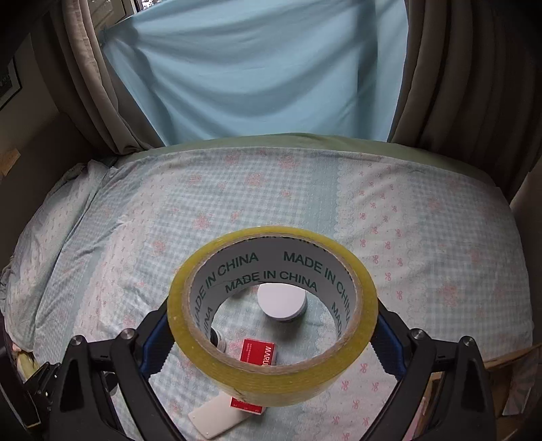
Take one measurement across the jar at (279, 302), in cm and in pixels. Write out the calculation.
True size ≈ 6.8 cm
Edges: (258, 302), (307, 303)
Size in the image = √((307 − 258)² + (303 − 302)²) = 49 px
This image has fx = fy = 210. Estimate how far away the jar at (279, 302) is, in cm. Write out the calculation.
Depth = focal length × true size ÷ size in the image = 210 × 6.8 ÷ 49 = 29.1 cm
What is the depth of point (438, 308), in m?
0.251
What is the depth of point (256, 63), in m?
0.568
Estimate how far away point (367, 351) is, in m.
0.252
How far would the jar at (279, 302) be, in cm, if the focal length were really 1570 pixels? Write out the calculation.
Depth = focal length × true size ÷ size in the image = 1570 × 6.8 ÷ 49 = 217.9 cm
